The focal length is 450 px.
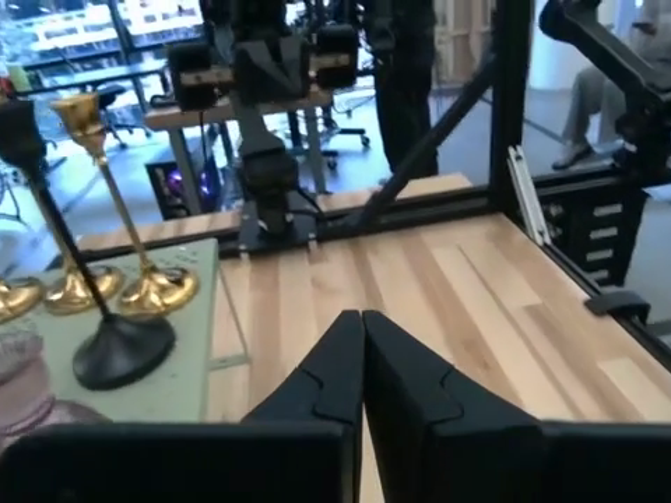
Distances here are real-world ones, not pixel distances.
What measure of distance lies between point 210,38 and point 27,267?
282.5 cm

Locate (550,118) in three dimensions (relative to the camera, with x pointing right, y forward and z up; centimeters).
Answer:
(159.2, 340.1, 99.2)

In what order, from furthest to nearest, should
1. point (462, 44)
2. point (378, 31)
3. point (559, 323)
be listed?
point (462, 44), point (378, 31), point (559, 323)

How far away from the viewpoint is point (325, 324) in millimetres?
555

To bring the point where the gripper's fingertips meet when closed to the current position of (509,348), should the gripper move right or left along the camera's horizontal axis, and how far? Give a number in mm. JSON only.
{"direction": "right", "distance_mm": 176}

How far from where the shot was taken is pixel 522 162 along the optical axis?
676 millimetres

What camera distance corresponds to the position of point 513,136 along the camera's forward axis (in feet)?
2.199

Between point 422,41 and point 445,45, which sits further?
point 445,45

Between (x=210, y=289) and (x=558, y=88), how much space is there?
162.03 inches

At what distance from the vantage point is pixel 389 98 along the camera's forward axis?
7.072 ft

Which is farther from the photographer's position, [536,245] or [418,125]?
[418,125]

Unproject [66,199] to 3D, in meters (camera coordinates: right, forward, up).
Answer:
(-2.093, 3.438, 0.408)

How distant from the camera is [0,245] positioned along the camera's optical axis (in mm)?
2972

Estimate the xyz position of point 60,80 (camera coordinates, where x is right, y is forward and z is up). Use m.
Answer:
(-2.312, 3.715, 1.440)

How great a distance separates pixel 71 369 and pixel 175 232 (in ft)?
1.825

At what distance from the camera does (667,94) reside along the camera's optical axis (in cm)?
66.6

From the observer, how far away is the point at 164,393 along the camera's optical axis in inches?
10.95

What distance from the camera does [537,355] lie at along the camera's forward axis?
46.7 centimetres

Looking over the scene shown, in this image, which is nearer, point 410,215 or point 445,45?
point 410,215

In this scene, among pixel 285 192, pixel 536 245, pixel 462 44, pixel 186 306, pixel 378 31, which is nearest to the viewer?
pixel 186 306

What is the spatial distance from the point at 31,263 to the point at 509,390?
303.7 cm

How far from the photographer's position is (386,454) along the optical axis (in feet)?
0.266

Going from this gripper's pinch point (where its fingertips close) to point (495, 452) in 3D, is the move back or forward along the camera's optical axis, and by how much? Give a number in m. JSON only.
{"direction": "back", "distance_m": 0.068}

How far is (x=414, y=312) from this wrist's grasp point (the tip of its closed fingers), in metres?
0.456

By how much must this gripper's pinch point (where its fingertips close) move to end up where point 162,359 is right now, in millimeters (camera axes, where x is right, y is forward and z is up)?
(-124, 193, -54)

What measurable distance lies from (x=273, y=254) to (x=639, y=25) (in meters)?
2.302

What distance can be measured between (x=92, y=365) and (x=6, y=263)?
122.33 inches
